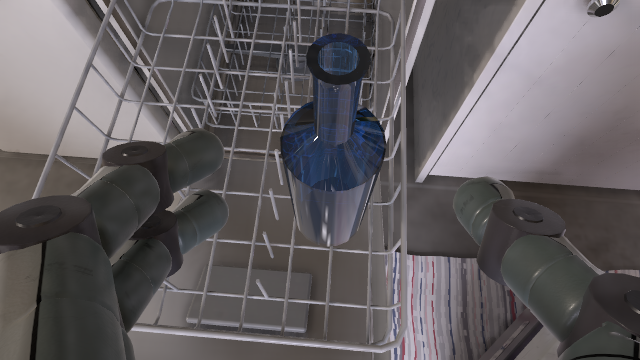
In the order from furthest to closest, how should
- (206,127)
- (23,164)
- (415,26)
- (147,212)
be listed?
(23,164), (206,127), (415,26), (147,212)

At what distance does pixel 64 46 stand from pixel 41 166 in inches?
23.29

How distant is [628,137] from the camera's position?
70.7 centimetres

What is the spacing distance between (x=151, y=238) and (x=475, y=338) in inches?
35.29

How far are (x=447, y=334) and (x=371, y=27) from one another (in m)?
0.76

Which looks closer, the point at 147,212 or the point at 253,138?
the point at 147,212

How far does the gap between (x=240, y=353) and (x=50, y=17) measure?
0.54 m

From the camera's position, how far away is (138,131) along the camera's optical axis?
805 millimetres

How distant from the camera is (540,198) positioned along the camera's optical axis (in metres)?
0.97

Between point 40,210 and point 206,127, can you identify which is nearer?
point 40,210

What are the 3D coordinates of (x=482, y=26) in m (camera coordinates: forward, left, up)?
(0.587, -0.255, 0.241)

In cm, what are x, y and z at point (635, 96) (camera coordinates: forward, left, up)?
(59.6, -50.3, 13.3)

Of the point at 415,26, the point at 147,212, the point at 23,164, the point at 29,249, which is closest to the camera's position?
the point at 29,249

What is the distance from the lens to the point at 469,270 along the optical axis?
890 millimetres

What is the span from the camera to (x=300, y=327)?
1.796 feet

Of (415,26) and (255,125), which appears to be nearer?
(415,26)

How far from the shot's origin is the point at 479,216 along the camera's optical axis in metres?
0.11

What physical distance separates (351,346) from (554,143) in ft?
2.14

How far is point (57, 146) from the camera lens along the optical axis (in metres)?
0.40

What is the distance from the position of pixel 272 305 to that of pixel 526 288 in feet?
1.72

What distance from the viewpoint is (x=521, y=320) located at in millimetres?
793

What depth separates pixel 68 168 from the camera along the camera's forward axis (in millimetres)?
1003

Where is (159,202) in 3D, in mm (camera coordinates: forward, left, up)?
(104, 44, -6)
